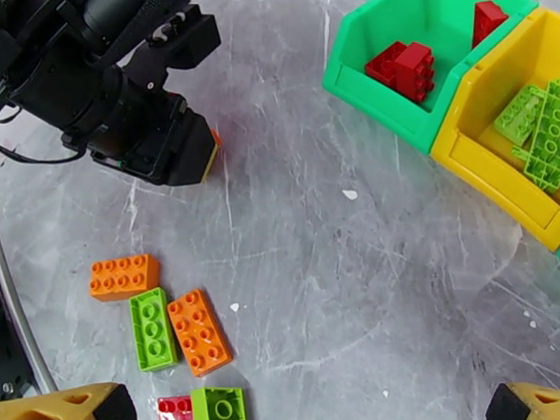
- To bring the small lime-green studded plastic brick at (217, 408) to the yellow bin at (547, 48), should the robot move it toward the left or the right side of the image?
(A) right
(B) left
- A
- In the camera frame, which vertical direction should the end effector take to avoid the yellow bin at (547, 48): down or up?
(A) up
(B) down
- B
